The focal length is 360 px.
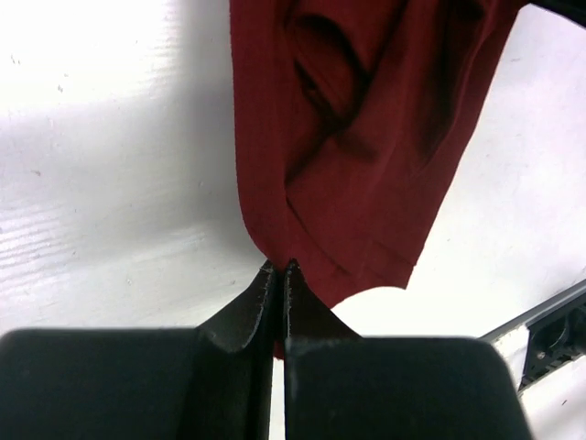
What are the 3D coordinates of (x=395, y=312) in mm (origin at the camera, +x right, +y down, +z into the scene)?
(83, 77, 306)

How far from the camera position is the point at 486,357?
0.113ft

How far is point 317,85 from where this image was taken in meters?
0.206

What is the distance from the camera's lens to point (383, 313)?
0.300 metres

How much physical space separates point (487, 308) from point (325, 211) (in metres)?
0.249

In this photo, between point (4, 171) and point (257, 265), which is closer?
point (4, 171)

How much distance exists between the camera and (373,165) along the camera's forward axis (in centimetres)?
22.9

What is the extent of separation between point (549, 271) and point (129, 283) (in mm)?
438

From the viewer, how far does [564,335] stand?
1.441 feet

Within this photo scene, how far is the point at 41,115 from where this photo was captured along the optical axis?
0.523ft

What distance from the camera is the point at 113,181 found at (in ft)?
0.591

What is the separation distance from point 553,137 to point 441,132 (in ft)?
0.534

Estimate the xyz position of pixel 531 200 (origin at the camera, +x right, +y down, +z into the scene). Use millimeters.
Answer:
(229, -22, 348)

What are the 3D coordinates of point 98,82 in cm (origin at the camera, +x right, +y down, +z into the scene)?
(-9.4, -6.6, 16.5)

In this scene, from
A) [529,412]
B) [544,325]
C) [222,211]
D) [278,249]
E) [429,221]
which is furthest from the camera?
[529,412]

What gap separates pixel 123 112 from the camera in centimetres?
17.3

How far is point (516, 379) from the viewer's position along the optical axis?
1.425 feet

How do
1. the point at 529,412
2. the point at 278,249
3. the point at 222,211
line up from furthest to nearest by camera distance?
1. the point at 529,412
2. the point at 222,211
3. the point at 278,249

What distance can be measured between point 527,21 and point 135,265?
33.3cm

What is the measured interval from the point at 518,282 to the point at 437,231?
159 millimetres

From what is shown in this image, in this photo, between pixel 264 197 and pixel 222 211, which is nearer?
pixel 264 197

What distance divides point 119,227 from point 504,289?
36.9cm
